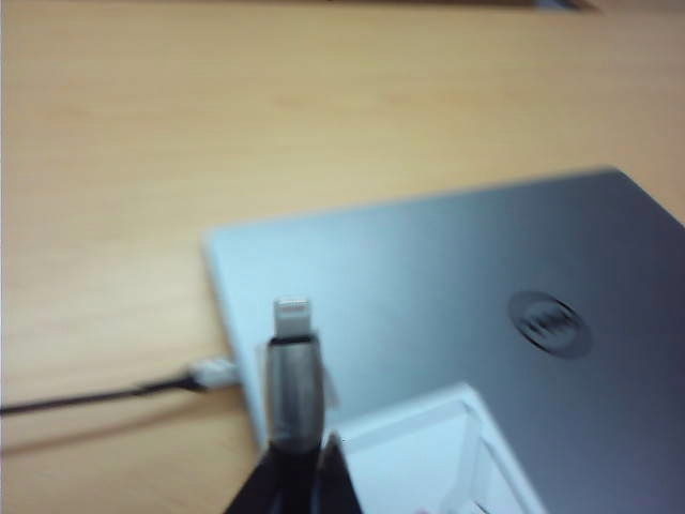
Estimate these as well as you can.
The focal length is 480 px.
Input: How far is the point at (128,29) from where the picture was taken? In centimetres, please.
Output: 46 cm
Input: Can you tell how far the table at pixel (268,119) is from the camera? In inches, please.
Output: 16 in
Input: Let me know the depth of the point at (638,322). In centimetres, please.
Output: 28 cm
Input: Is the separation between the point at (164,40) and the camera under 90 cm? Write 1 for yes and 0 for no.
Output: 1
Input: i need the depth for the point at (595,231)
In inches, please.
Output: 13 in
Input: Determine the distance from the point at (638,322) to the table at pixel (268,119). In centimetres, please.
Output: 30 cm
